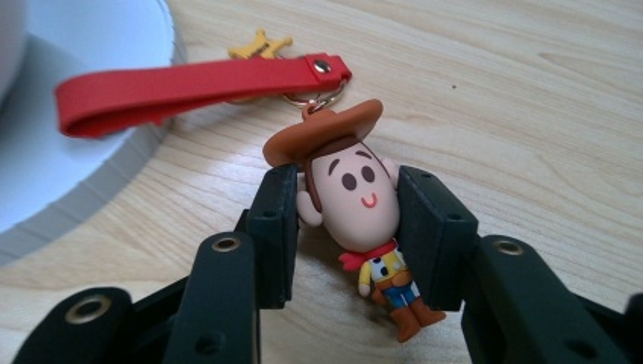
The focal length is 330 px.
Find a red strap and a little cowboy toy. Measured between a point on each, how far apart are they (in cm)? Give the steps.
Red strap: pixel (188, 87), depth ~ 11.5 cm
Little cowboy toy: pixel (357, 205), depth ~ 8.3 cm
Difference across the image ~ 6.8 cm
Depth difference = 11.5 - 8.3 = 3.2 cm
Distance = sqrt(difference across the image**2 + depth difference**2) = sqrt(6.8**2 + 3.2**2) = 7.5 cm
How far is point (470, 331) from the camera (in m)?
0.070
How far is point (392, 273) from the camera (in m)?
0.083
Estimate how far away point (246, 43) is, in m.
0.158
